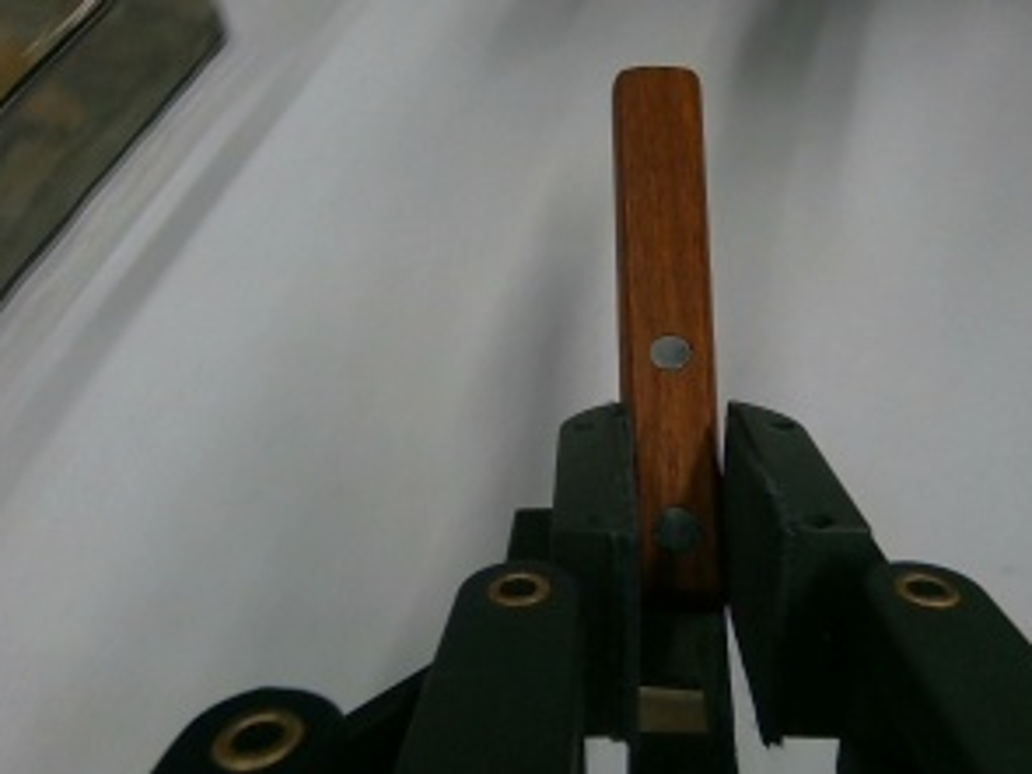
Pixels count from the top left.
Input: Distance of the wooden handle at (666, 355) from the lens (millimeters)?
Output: 97 mm
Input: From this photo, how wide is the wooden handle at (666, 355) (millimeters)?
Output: 12 mm
